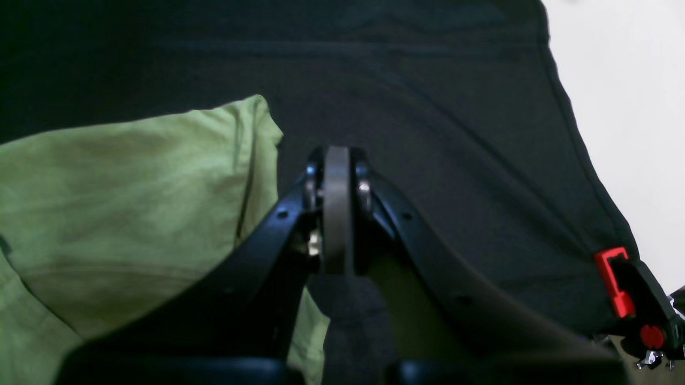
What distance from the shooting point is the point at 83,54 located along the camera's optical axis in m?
0.210

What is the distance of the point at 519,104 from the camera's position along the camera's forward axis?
0.905 feet

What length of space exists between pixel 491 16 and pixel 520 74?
0.068 meters

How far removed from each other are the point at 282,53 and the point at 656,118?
392mm

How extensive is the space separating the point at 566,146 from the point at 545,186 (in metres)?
0.053

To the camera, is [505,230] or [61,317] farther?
[505,230]

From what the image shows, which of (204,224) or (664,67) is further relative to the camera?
(664,67)

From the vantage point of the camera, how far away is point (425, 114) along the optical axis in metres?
0.253

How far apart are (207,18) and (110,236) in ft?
0.589

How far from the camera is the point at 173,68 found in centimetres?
22.1

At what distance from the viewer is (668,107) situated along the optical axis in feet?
1.035

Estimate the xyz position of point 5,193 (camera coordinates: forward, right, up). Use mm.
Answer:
(179, -212, 0)

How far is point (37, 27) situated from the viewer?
20.8cm

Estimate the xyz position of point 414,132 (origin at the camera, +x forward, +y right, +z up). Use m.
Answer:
(0.247, 0.060, 0.051)

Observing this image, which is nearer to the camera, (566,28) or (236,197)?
(236,197)

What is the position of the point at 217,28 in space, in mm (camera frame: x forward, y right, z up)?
(235, -102, 133)

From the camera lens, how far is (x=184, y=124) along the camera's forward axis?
0.211 metres

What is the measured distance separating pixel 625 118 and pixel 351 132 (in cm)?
29.3

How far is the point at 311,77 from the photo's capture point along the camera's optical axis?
0.241 metres

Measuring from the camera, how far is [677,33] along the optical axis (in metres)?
0.351

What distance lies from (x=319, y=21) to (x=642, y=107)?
349mm
